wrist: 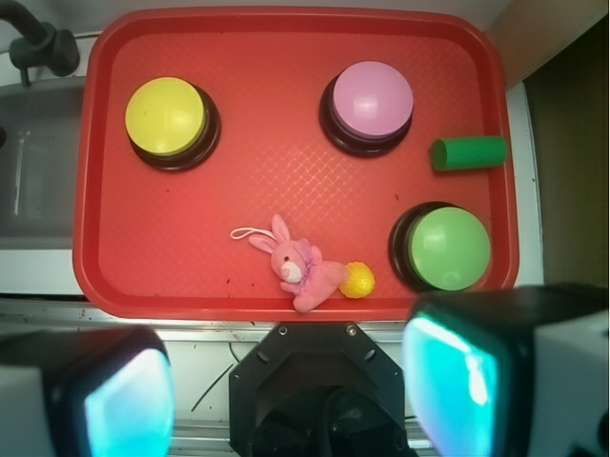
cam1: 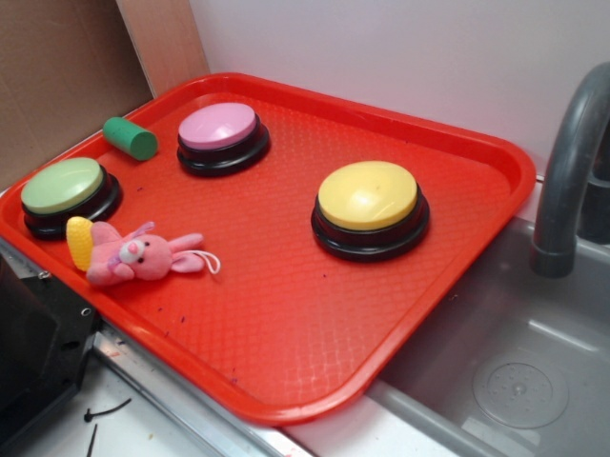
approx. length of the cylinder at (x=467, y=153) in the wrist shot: 7.0 cm.
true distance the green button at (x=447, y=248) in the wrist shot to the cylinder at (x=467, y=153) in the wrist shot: 9.0 cm.
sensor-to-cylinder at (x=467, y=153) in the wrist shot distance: 27.6 cm.
